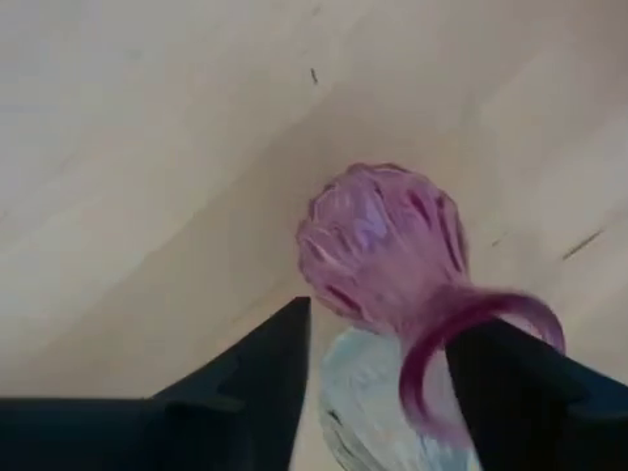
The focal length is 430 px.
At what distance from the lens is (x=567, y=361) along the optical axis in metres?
0.068

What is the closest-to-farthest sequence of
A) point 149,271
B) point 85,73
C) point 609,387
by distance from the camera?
point 609,387
point 85,73
point 149,271

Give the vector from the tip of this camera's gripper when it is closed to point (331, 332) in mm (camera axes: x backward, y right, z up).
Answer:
(-84, -8, -24)

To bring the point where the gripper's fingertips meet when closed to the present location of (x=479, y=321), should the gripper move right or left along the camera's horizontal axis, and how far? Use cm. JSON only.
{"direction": "right", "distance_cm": 1.9}

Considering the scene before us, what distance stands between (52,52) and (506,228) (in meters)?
0.200

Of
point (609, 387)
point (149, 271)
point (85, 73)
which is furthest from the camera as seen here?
point (149, 271)

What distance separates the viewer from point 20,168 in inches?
6.27

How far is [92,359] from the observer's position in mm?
187

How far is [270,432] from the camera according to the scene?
6.6 centimetres

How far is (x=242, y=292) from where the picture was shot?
19.0 cm

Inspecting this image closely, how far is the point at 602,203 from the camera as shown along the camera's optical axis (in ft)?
0.674

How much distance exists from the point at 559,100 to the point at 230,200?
153 millimetres

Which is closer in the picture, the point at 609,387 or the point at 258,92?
the point at 609,387

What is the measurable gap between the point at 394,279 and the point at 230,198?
0.276 ft

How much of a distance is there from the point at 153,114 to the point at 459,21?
0.127 m

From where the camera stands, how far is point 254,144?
0.561 ft

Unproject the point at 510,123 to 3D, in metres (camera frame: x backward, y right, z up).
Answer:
(-0.185, 0.088, 0.050)

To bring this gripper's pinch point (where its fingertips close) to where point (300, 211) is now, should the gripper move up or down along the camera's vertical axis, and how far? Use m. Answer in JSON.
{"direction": "up", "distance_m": 0.031}

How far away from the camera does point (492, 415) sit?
0.252 ft

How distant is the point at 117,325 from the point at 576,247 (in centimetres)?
22.4

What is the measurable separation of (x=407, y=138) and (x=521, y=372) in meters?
0.130

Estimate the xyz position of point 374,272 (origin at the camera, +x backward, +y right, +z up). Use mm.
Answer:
(-125, 18, -11)

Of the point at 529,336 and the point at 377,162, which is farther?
the point at 377,162

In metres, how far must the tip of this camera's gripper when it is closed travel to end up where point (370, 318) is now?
0.014

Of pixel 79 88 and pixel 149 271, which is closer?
pixel 79 88

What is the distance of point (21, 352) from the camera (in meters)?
0.181

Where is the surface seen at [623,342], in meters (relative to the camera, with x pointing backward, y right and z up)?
(-0.239, 0.184, -0.063)
